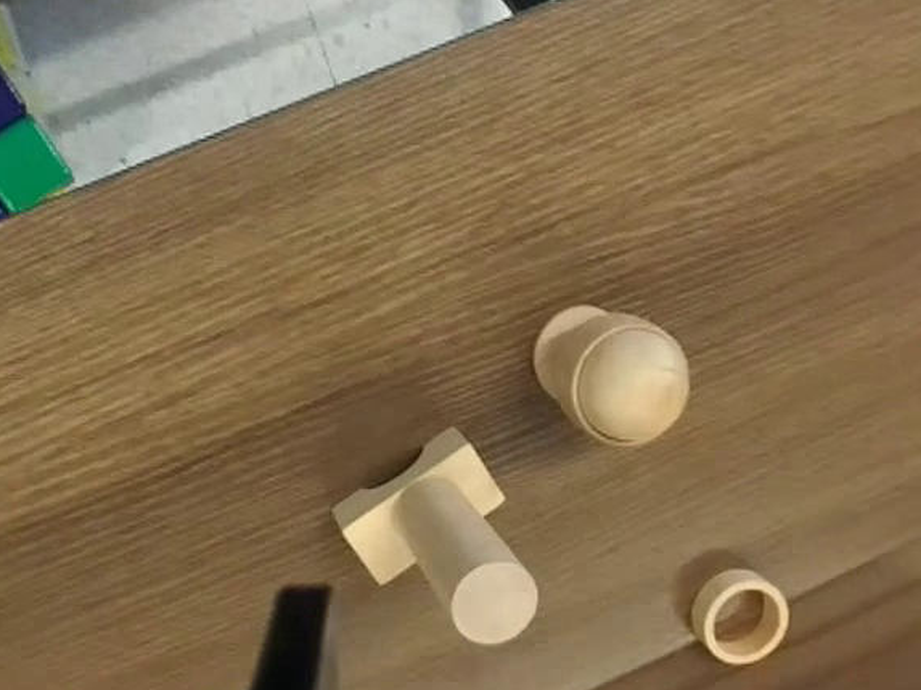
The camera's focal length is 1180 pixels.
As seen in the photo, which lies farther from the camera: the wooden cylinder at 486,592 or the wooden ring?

The wooden ring sits farther back.

